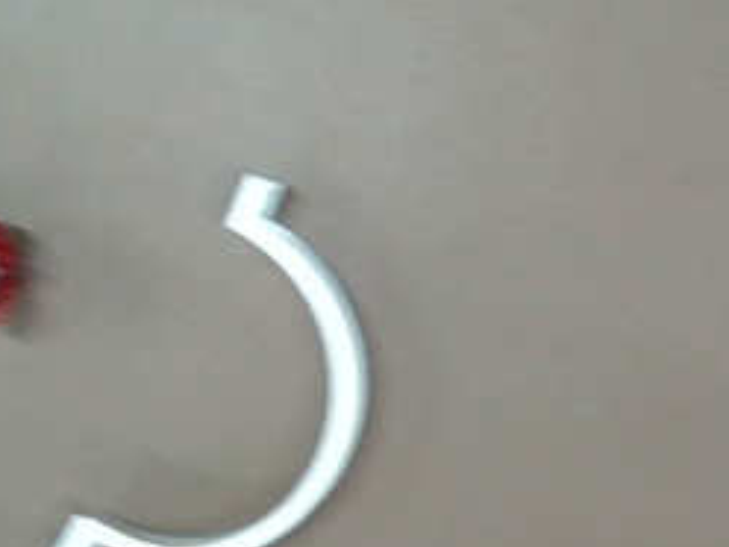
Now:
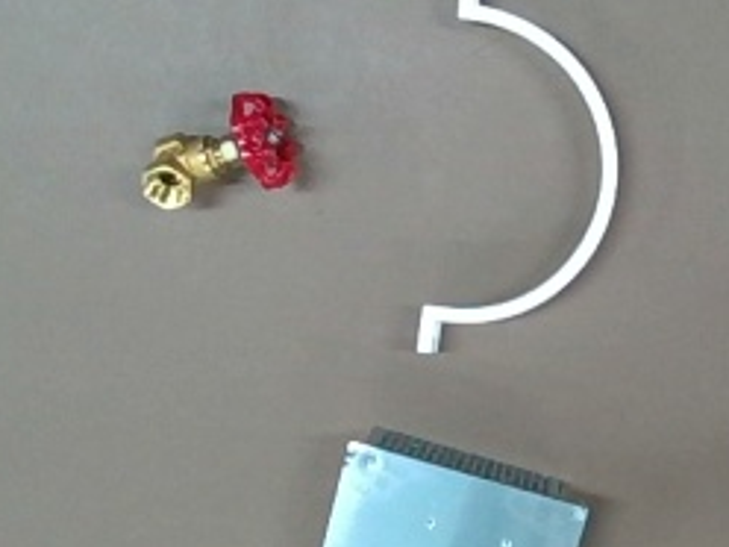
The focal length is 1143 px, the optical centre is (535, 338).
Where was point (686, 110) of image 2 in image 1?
[448, 410]
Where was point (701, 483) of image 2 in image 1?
out of view
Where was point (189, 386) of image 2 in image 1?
out of view
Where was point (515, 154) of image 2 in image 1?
[250, 386]
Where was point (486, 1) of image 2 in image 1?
[276, 215]
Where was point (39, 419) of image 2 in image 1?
out of view
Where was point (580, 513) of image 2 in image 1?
out of view
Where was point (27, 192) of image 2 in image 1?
out of view
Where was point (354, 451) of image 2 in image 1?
out of view
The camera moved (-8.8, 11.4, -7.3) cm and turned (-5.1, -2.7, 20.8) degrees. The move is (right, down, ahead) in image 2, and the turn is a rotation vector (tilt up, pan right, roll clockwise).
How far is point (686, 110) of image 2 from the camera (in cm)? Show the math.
In image 1: (448, 410)
Lens distortion: small
With the camera's turn undone = (448, 410) rotated by (5.1, 2.7, -20.8) degrees = (514, 327)
Disparity in y = 327 - 110 = 217 px
Pixels from centre = 327 - 338 = -11 px
Depth = (focal length * move down - pixels from centre * move ahead) / disparity = (1143 * 11.4 - (-11) * (-7.3)) / 217 = (13030.2 - 80.3) / 217 = 12949.9 / 217 = 59.7 cm
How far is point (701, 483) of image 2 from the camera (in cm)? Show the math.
In image 1: out of view, so can't triangulate
Estimated depth ≈ 62.9 cm
